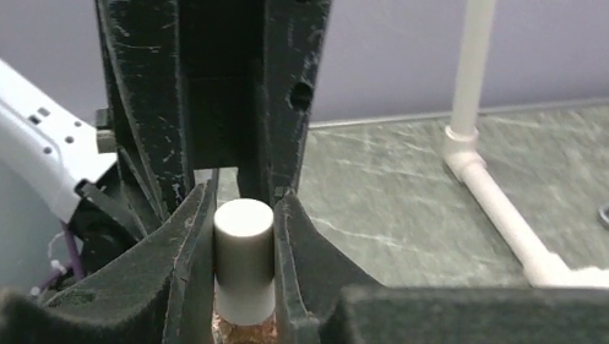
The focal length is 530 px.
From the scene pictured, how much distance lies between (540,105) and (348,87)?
0.796 feet

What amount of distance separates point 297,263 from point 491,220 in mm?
475

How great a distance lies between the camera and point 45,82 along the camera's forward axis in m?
0.675

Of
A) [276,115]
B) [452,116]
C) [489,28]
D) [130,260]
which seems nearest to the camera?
[130,260]

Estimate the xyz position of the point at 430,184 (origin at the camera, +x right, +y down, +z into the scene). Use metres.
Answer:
(0.135, 0.012, 0.590)

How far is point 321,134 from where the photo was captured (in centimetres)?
67.2

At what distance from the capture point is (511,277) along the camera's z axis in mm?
494

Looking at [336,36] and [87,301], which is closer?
[87,301]

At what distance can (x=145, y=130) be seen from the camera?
0.153 meters

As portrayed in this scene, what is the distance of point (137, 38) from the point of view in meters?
0.144

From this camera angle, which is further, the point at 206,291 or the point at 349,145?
the point at 349,145

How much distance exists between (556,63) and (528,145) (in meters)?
0.149

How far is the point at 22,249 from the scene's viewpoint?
546mm

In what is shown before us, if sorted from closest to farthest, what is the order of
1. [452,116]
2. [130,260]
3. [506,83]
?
[130,260], [452,116], [506,83]

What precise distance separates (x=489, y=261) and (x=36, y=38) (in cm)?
57.8

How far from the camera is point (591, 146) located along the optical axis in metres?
0.620

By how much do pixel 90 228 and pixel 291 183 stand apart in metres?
0.278

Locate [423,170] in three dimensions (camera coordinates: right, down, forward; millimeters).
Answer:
(131, -2, 607)

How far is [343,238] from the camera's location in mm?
541

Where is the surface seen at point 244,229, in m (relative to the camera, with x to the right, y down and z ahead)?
(-0.014, 0.014, 0.127)

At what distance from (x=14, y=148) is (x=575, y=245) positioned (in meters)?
0.496

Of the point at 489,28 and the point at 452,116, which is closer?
the point at 489,28

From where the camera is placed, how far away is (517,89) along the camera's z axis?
725 millimetres
